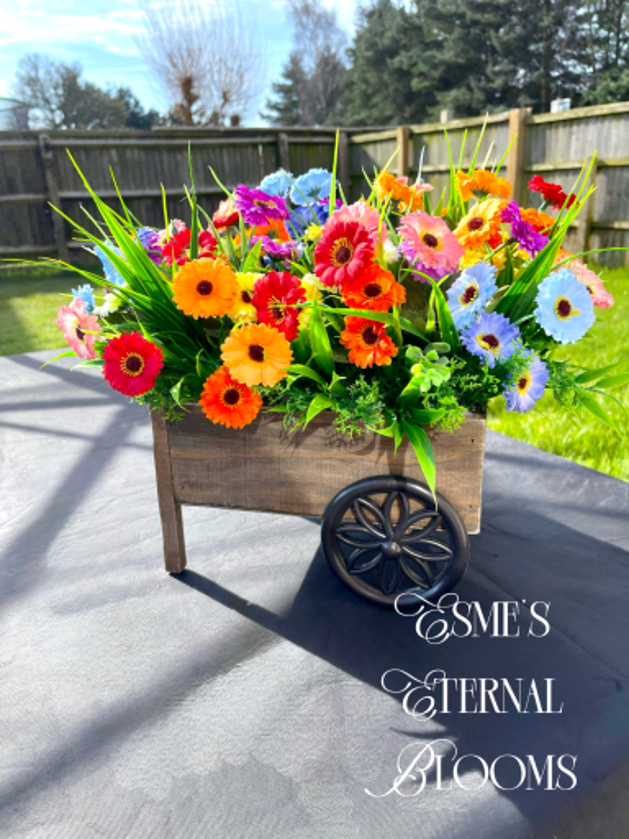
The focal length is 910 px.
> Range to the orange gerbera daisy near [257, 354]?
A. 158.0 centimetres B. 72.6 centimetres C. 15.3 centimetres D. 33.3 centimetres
B
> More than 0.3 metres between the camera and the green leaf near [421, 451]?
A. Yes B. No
A
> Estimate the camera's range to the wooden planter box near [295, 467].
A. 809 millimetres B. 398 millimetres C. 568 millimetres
A
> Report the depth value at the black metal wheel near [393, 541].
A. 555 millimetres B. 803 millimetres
B
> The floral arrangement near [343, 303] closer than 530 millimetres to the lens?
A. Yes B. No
B
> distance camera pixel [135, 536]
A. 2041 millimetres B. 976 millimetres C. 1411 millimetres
B
